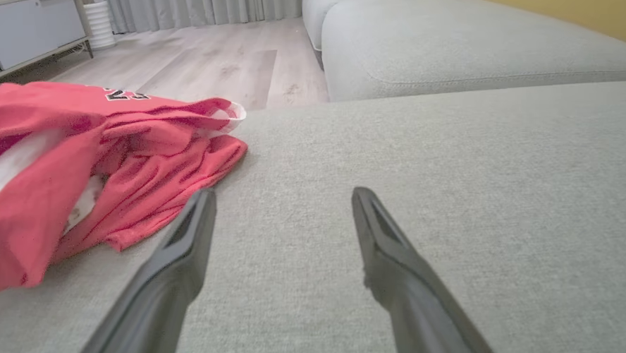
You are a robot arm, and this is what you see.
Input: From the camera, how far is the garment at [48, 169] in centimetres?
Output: The distance between the lens and the garment at [48, 169] is 18.3 cm.
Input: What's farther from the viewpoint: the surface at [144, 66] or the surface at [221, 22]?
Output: Of the surface at [144, 66] and the surface at [221, 22], the one farther from the camera is the surface at [221, 22].
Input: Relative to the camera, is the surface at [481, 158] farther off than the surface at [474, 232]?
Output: yes
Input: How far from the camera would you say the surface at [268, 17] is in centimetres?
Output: The surface at [268, 17] is at a depth of 342.2 cm.
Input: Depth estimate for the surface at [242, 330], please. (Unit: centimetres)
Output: The scene depth at the surface at [242, 330] is 17.2 cm.
